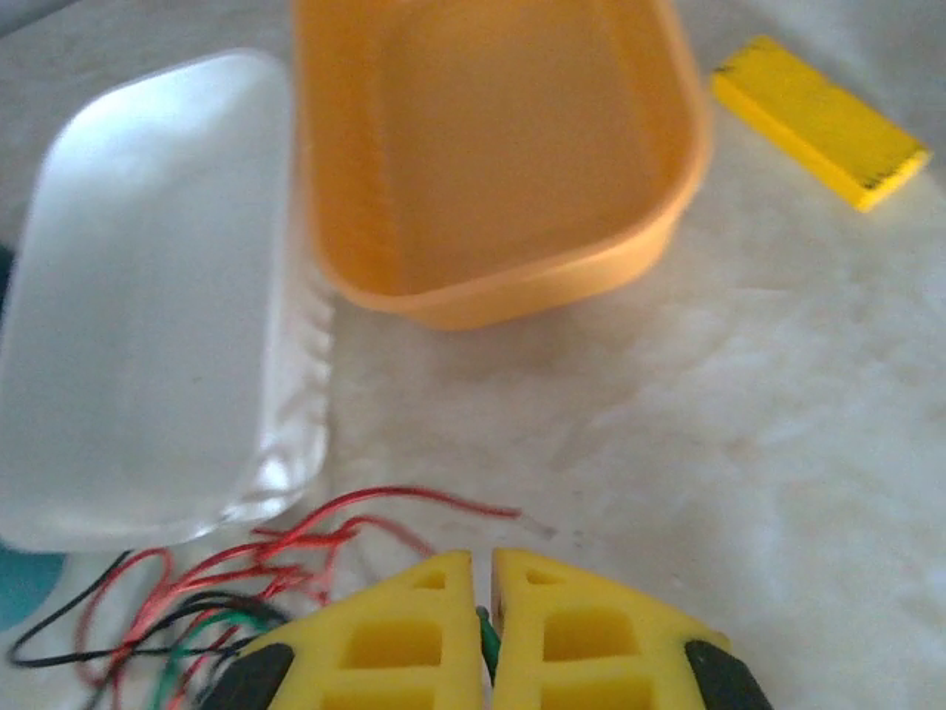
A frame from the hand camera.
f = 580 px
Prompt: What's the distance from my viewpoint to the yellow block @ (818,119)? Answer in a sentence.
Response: The range from the camera to the yellow block @ (818,119) is 9.6 in.

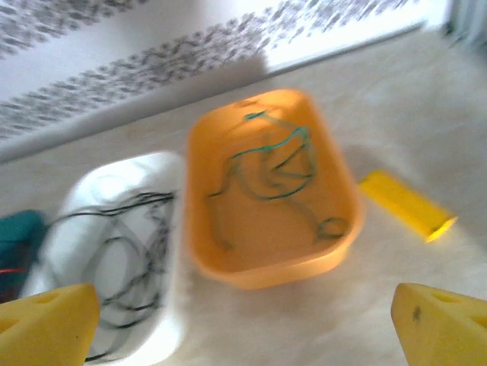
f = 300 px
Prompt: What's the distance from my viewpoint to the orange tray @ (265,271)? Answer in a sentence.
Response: The range from the camera to the orange tray @ (265,271) is 9.6 in.

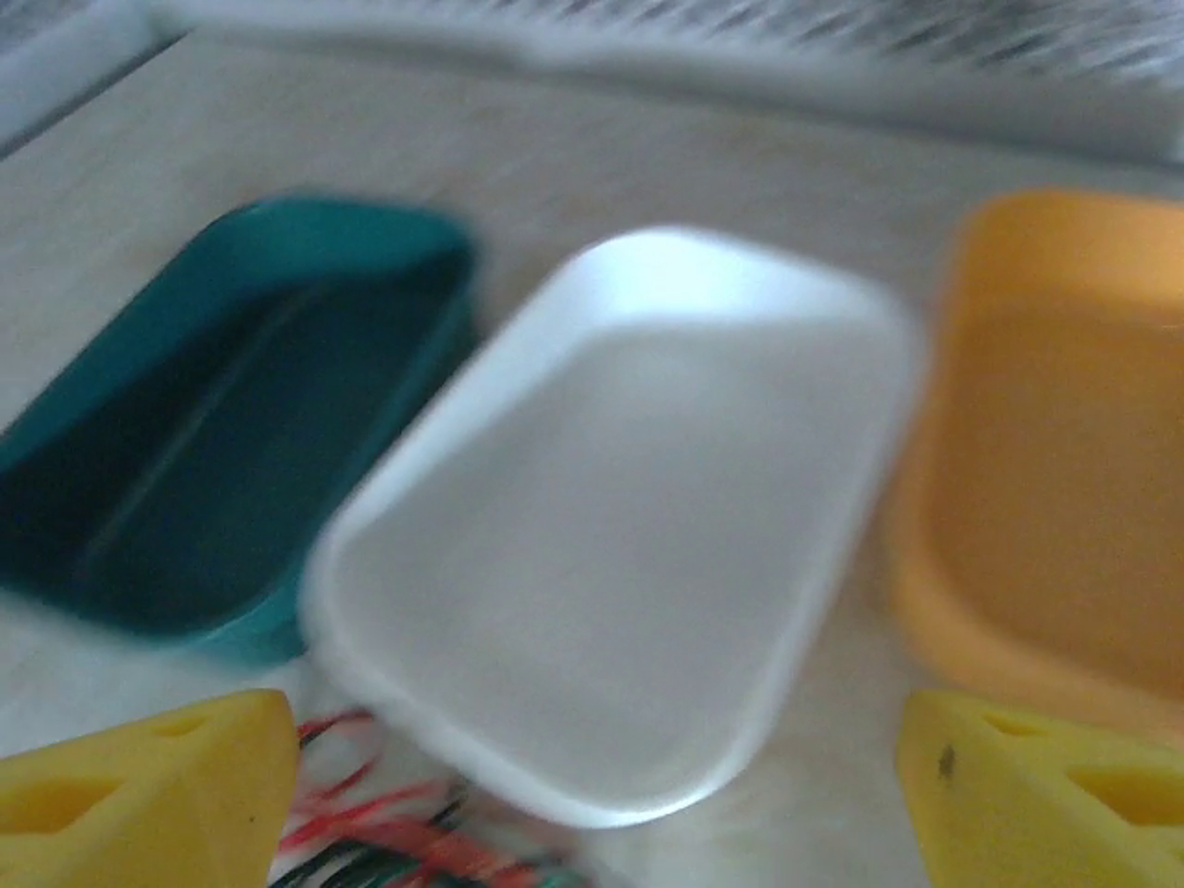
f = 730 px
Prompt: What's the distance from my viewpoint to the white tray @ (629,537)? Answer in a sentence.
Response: The range from the camera to the white tray @ (629,537) is 12.6 in.

